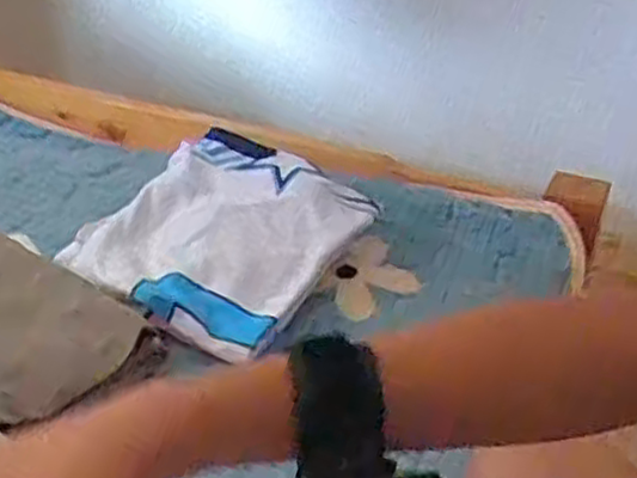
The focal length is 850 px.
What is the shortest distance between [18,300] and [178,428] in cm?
39.4

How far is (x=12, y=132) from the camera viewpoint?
4.140 feet

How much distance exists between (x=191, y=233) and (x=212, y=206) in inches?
1.99

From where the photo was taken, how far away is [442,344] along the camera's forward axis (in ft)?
2.680

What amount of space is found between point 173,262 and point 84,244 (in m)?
0.095

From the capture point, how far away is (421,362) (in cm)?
81.8

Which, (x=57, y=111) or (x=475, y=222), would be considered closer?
(x=475, y=222)

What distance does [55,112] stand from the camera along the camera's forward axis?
1.297 meters

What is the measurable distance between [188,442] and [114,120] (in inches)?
38.80

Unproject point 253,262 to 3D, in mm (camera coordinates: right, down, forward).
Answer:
(-61, 22, 819)

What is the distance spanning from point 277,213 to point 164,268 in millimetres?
138

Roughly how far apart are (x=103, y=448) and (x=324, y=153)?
0.893 metres

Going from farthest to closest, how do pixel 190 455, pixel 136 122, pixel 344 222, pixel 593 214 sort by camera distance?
1. pixel 136 122
2. pixel 593 214
3. pixel 344 222
4. pixel 190 455

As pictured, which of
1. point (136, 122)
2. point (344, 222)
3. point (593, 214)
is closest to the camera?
point (344, 222)

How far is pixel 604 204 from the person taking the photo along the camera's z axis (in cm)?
112.3

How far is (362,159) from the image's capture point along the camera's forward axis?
1119 millimetres

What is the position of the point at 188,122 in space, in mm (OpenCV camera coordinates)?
(-184, -166, 1224)

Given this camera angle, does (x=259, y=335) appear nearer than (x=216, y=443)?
No

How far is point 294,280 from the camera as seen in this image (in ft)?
2.708

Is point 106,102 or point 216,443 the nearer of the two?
point 216,443

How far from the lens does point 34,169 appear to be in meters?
1.101

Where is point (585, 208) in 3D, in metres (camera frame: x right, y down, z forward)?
(0.355, -0.041, 1.117)

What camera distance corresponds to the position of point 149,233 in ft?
2.684
